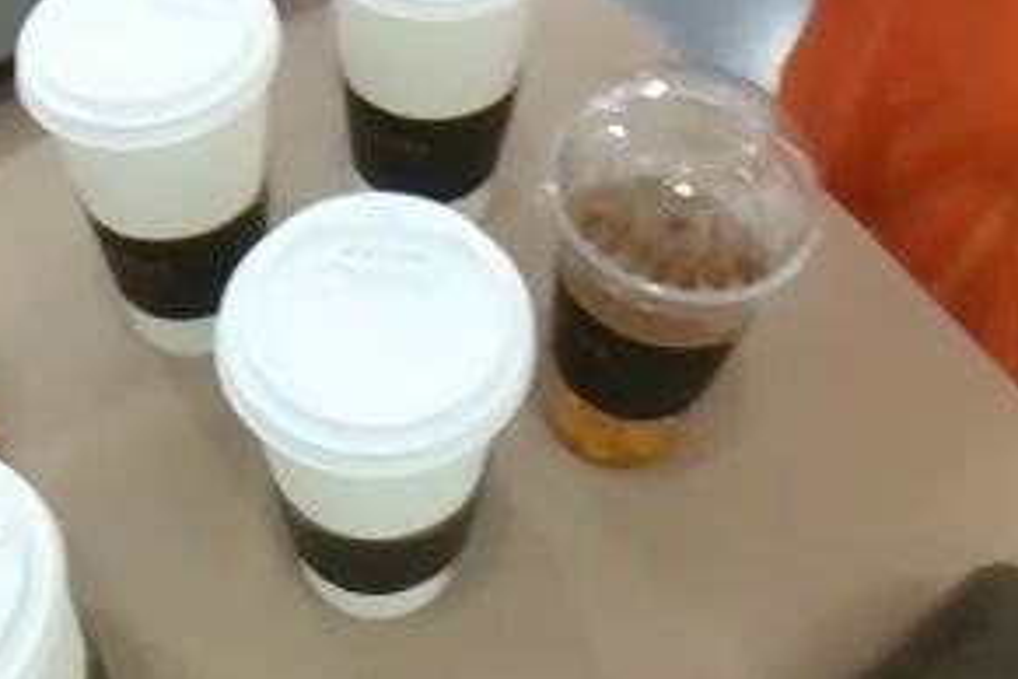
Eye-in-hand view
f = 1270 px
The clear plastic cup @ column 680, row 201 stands 176 mm high.
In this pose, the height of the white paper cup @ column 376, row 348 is 169 mm.
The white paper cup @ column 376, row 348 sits 346 mm from the camera.
